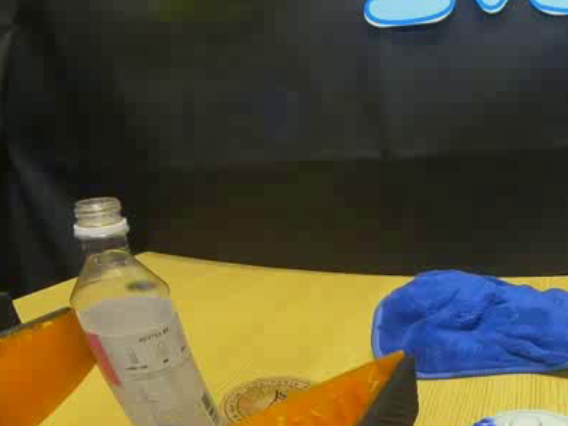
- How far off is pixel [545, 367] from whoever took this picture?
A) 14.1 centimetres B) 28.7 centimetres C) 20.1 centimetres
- B
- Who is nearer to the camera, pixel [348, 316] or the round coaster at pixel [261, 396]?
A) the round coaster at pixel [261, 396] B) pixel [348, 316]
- A
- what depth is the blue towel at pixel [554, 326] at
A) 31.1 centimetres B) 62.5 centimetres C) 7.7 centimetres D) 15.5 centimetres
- A
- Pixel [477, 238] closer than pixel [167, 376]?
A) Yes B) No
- B
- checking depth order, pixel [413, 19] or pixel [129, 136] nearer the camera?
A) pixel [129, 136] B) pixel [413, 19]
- B
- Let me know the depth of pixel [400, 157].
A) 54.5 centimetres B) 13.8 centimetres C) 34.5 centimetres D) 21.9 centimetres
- A
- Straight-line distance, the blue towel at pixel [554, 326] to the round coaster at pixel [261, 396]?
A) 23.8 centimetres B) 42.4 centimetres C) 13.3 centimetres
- A
